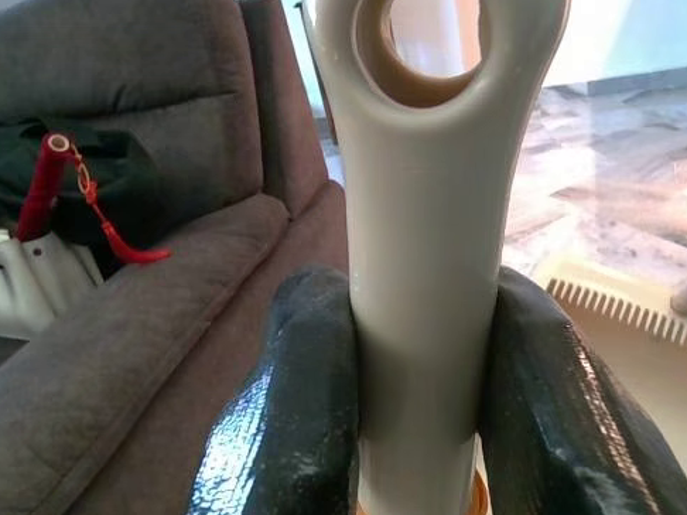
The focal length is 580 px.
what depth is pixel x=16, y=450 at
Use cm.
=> about 57.9 cm
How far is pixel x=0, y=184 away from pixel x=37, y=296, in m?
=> about 0.174 m
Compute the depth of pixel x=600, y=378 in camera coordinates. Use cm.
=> about 6.7 cm
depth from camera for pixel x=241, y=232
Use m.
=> about 0.916 m
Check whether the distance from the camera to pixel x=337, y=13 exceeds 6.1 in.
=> no
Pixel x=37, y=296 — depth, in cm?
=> about 89.9 cm
